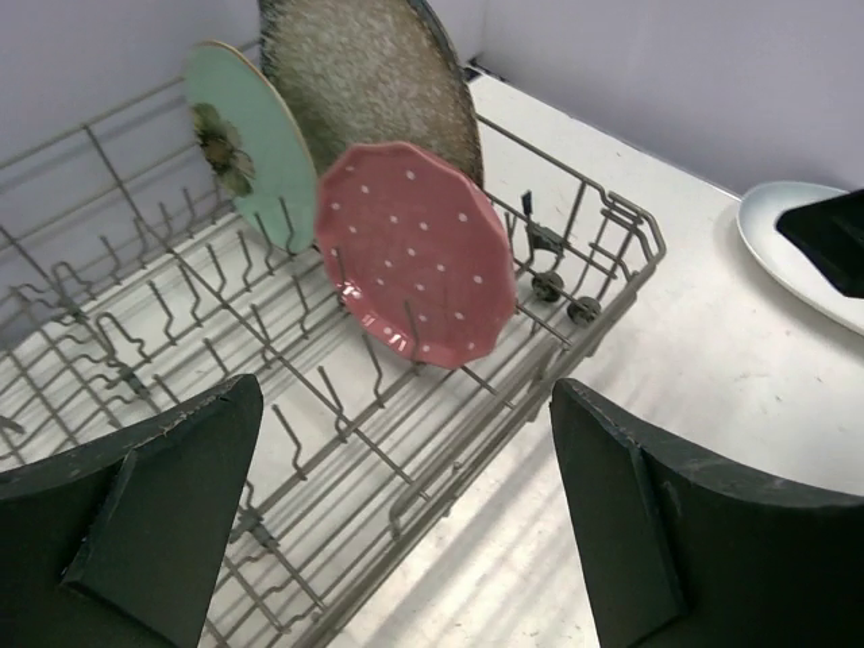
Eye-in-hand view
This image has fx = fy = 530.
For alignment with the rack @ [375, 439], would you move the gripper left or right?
Left.

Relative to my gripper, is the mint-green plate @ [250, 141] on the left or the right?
Left.

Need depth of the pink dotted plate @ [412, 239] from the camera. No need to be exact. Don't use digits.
Forty-three centimetres.

